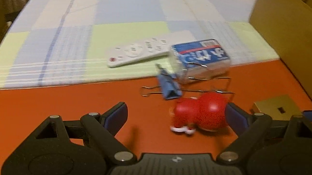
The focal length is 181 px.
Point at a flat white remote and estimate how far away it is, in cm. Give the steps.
Location: (148, 52)
Opposite edges: (107, 58), (194, 37)
Size in pixels = √((194 − 107)² + (58 − 37)²) = 89 px
Real size ≈ 14.3 cm
Distance = focal length × real size ÷ size in pixels = 181 × 14.3 ÷ 89 = 29.1 cm
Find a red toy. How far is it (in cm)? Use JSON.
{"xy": [201, 115], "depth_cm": 18.2}
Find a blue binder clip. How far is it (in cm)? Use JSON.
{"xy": [168, 85], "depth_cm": 22.7}
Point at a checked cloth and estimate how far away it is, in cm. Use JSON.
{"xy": [85, 16], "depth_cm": 33.3}
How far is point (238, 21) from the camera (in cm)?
41.8
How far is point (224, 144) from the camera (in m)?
0.192
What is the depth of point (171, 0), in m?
0.439
